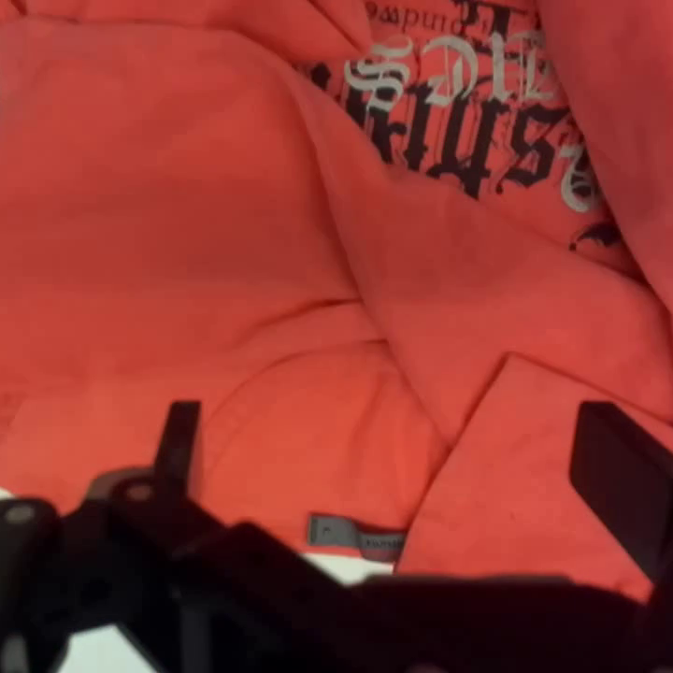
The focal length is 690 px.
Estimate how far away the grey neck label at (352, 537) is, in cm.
29.2
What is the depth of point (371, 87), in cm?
25.6
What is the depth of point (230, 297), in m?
0.271
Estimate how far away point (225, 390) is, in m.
0.283
